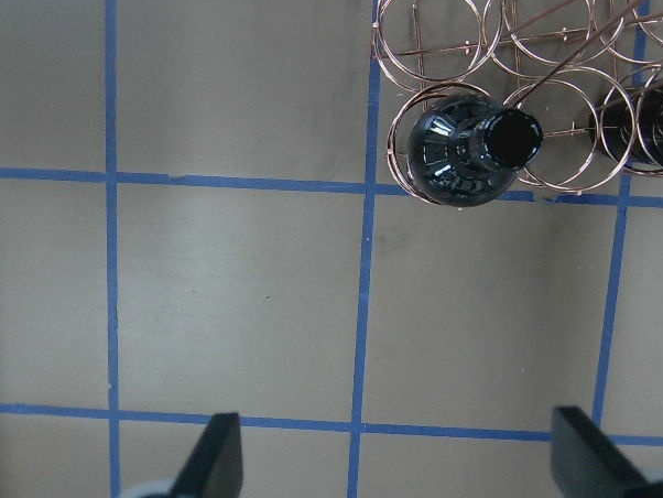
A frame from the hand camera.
With respect to the fingers, the basket at [441, 23] is located on the right.
Only counting the approach direction, the basket at [441, 23] is forward of the fingertip plane by 317 mm.
